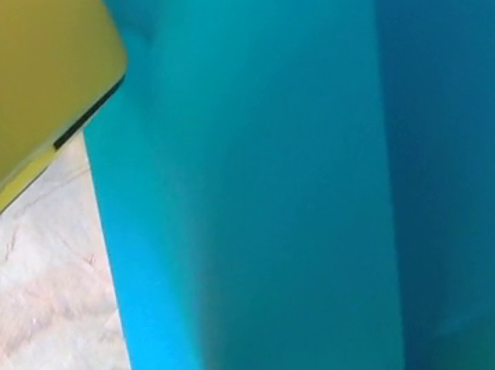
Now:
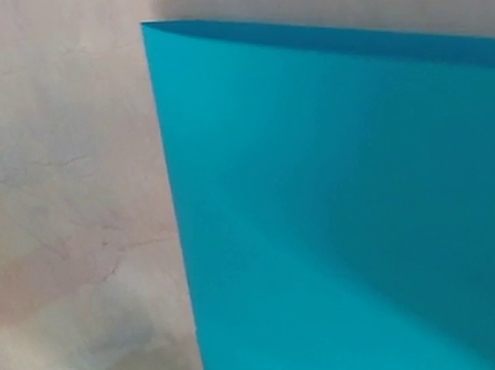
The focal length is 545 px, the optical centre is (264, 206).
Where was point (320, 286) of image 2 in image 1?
[178, 200]
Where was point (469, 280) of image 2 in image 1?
[307, 144]
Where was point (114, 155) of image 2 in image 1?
hidden
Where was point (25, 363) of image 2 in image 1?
out of view
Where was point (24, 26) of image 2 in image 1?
out of view
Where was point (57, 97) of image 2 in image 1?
out of view
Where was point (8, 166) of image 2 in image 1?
out of view
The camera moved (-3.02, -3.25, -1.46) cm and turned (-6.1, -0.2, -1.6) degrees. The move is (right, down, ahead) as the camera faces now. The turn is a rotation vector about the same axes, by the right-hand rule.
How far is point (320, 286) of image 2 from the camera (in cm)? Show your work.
Match in image 1: (178, 200)
Lens distortion: small
Without the rotation = (178, 200) rotated by (6.1, 0.2, 1.6) degrees = (180, 139)
Parallax in y = 139 - 286 = -147 px
Pixels from centre = 139 - 206 = -67 px
Depth = (focal length * move down - pixels from centre * move ahead) / parallax = (545 * (-3.25) - (-67) * (-1.46)) / (-147) = (-1771.25 - 97.82) / (-147) = -1869.07 / (-147) = 12.7 cm
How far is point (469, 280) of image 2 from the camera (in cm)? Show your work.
Match in image 1: (307, 144)
Lens distortion: small
Without the rotation = (307, 144) rotated by (6.1, 0.2, 1.6) degrees = (312, 86)
Parallax in y = 86 - 280 = -194 px
Pixels from centre = 86 - 206 = -120 px
Depth = (focal length * move down - pixels from centre * move ahead) / parallax = (545 * (-3.25) - (-120) * (-1.46)) / (-194) = (-1771.25 - 175.2) / (-194) = -1946.45 / (-194) = 10.0 cm
